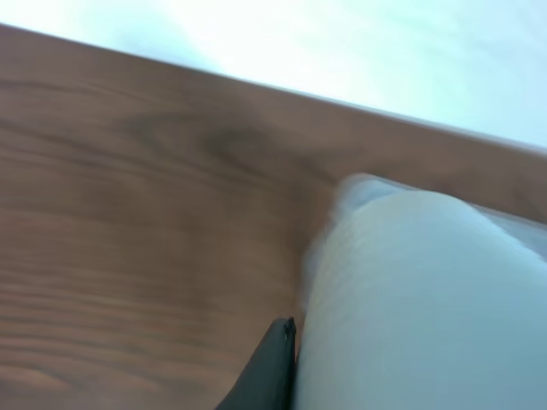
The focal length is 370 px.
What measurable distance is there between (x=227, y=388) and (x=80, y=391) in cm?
11.9

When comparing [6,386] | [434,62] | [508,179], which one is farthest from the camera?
[508,179]

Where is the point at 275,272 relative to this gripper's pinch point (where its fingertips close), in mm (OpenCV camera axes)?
(-2, 37, 293)

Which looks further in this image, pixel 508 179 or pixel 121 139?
pixel 508 179

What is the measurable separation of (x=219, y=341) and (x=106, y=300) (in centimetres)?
10.7

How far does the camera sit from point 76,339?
31.7cm

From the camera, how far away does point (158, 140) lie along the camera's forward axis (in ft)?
1.352

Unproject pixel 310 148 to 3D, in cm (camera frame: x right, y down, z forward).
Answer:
(4.7, -7.1, 46.6)

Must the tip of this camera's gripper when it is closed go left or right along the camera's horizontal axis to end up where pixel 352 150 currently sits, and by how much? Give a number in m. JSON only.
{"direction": "right", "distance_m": 0.100}

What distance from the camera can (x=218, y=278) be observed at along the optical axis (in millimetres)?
370

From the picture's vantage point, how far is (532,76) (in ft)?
1.487

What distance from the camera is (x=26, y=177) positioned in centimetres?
35.9

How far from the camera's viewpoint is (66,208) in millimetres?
357

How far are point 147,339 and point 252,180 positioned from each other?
195 millimetres

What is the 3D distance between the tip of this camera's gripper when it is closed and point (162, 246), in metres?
0.295

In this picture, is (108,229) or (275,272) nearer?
(108,229)

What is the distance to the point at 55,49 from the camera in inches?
16.62

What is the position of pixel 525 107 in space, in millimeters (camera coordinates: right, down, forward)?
(361, -140, 506)

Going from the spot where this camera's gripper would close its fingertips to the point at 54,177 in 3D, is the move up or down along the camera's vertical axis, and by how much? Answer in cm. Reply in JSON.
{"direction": "up", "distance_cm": 6.1}

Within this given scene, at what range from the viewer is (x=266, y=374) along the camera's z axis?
6.6 centimetres

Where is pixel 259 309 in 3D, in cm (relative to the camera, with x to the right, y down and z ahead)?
(-1.4, 10.3, 36.8)

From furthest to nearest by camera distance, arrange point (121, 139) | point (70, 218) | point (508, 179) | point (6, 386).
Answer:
point (508, 179)
point (121, 139)
point (70, 218)
point (6, 386)

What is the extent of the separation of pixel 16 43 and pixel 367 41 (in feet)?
1.263

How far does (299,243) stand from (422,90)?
272mm

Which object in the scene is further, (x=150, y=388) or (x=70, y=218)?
(x=70, y=218)

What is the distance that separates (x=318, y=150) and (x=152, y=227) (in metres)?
0.220

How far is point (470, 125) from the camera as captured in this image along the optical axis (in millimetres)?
551
